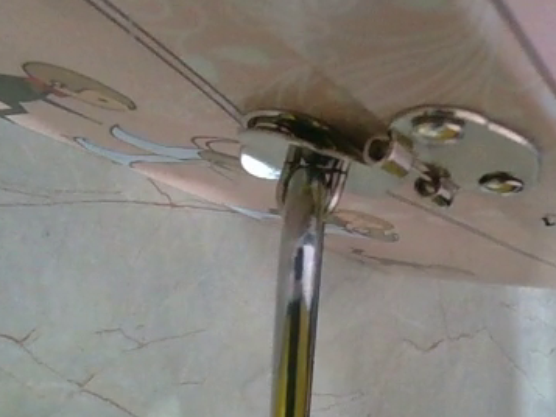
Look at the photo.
range the spot at (103, 266) to the spot at (357, 137) (millimetres) ... 70
the spot at (357, 137) depth estimate (millimetres) ... 65
measured depth of the spot at (396, 293) (millimetres) ... 194
